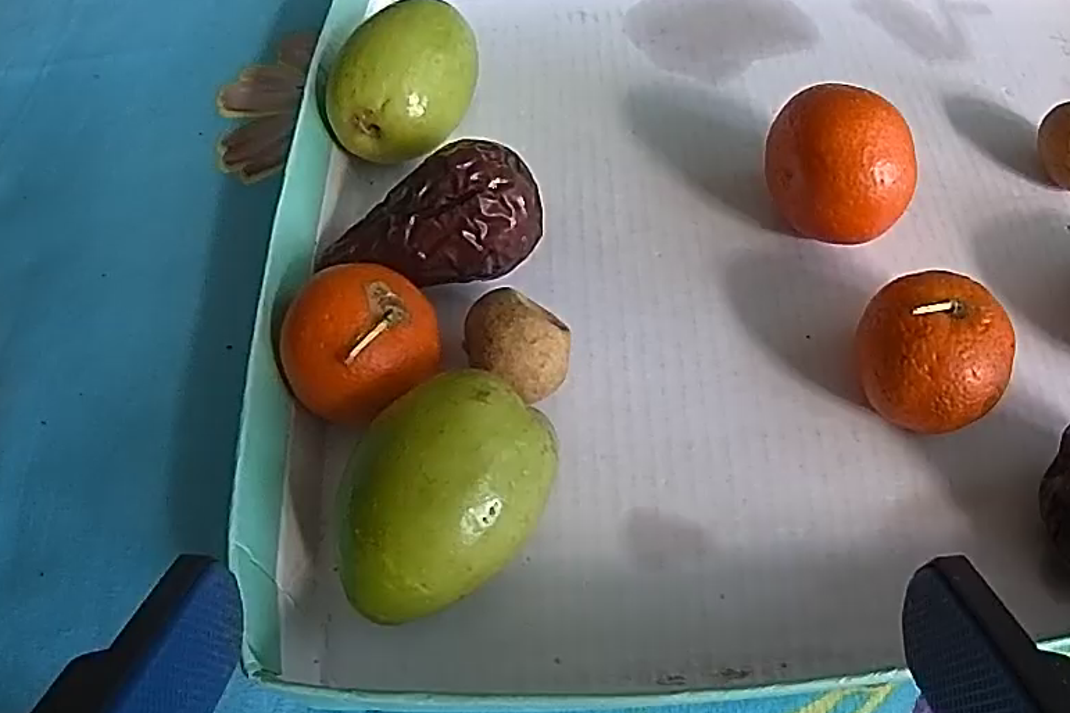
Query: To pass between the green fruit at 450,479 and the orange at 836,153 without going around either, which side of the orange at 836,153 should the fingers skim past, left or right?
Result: left
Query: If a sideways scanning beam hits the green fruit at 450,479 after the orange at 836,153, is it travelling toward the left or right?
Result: left
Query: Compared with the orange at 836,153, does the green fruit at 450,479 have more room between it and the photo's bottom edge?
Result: no
